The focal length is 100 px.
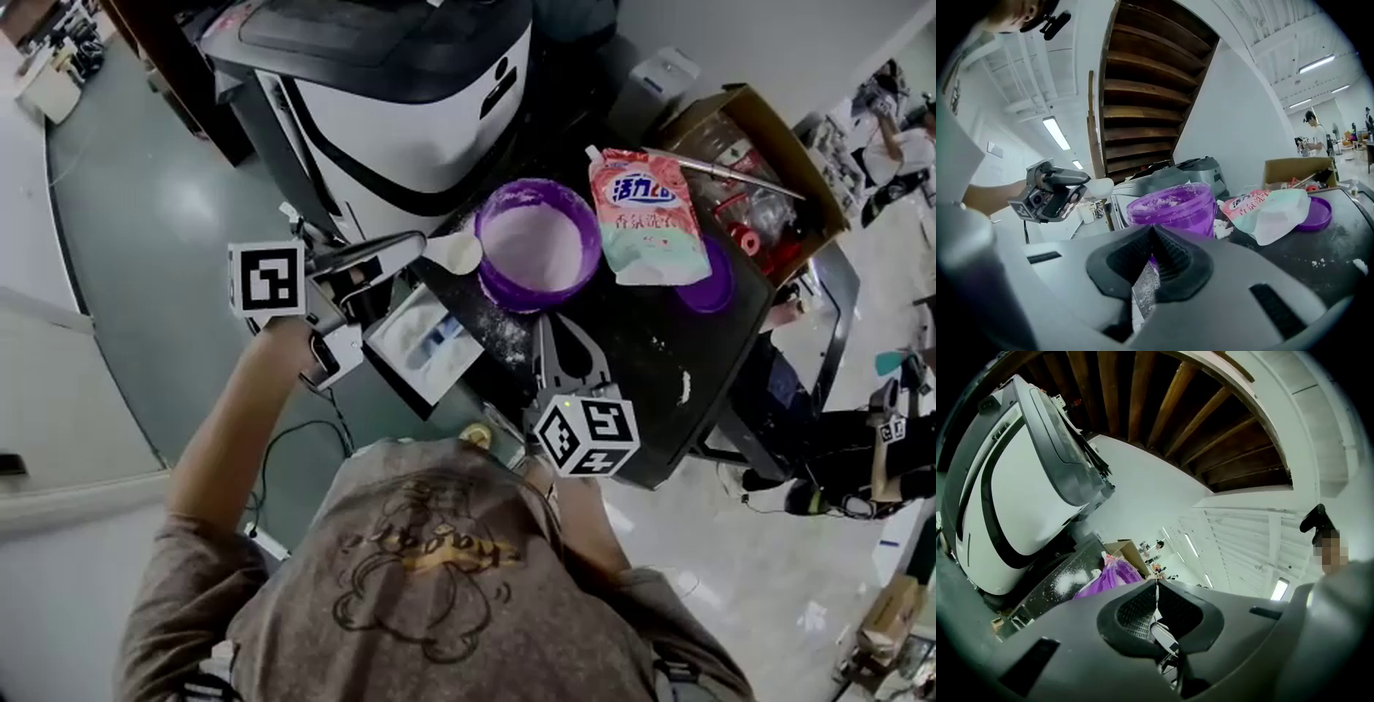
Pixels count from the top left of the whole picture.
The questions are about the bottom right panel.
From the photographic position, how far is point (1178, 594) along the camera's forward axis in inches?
2.95

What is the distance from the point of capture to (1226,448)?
32.15 inches

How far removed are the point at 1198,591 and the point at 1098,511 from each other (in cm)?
153.5

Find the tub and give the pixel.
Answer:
[1111,574]

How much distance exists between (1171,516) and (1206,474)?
92.6 cm

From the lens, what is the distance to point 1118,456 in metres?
1.227

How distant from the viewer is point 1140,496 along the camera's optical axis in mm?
1439

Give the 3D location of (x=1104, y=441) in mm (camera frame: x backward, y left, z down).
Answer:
(-1127, 706, -1229)

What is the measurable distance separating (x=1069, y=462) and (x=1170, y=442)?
4.177 feet

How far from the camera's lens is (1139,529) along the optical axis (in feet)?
5.157

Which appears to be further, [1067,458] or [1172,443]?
[1172,443]

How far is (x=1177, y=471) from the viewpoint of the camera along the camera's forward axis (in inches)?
57.33

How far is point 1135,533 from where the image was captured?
1.568 m

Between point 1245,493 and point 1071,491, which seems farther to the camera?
point 1245,493

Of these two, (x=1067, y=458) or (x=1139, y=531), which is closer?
(x=1067, y=458)

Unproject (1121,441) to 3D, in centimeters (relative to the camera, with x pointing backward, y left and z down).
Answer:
(-118.1, 46.5, -123.3)

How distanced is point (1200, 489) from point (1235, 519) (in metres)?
0.998

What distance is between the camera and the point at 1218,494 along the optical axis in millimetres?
1545
